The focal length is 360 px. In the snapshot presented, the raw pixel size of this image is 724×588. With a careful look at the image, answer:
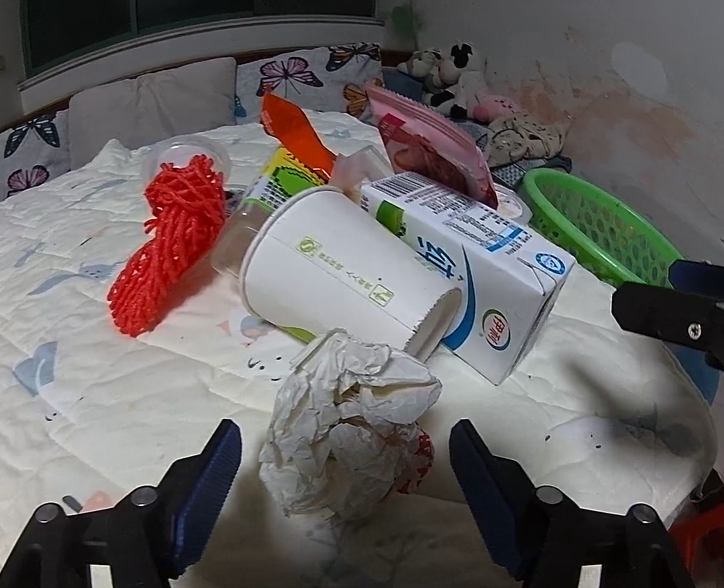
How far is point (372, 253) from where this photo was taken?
149 millimetres

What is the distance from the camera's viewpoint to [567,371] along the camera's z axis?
0.583ft

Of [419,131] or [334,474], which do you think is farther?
[419,131]

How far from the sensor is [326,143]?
45.2 cm

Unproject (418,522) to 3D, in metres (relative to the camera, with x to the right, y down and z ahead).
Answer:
(0.023, 0.086, 0.116)

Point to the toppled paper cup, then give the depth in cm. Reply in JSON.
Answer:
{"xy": [343, 274], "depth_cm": 14.4}

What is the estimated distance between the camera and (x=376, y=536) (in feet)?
0.363

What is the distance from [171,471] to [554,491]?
0.098 metres

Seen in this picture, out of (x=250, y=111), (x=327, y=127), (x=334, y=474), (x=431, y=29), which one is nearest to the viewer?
(x=334, y=474)

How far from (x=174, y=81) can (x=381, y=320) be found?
1.194m

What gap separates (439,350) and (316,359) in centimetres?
9.0

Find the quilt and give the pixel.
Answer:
[21, 414]

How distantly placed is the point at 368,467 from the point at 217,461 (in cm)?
4.5

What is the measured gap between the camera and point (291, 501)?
97 millimetres

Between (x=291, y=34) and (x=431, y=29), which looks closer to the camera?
(x=431, y=29)

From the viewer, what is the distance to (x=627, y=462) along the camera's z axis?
0.132 metres

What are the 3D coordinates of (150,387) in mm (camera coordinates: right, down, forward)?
(-106, 45, 154)

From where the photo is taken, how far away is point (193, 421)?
0.468 ft

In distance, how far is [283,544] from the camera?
10.5 cm
